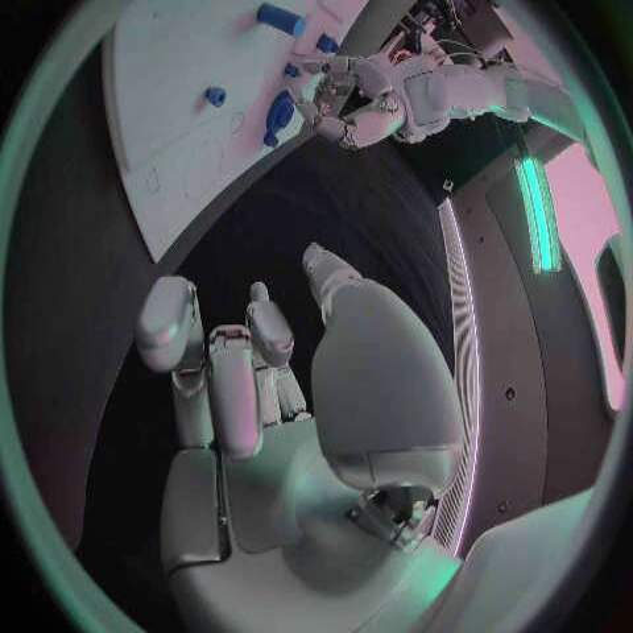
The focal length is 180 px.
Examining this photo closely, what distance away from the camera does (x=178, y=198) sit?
0.488 ft

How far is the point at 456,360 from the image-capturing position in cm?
160.8

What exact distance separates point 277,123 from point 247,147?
5.9 centimetres

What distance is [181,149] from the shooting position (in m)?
0.11

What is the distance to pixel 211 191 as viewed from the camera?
0.671ft

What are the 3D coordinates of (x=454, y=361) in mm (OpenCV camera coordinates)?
(1653, 428, 1635)

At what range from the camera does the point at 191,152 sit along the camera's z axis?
0.411 feet

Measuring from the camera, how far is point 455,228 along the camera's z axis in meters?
2.14

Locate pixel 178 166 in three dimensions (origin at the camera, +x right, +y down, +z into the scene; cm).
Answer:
(-13.0, -11.7, 12.1)

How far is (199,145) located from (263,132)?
5.40 inches

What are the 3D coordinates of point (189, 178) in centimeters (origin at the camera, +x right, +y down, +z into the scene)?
(-13.6, -12.2, 14.6)

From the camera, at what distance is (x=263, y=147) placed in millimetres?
255

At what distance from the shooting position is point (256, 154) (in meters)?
0.25

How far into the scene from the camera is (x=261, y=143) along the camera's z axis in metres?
0.24
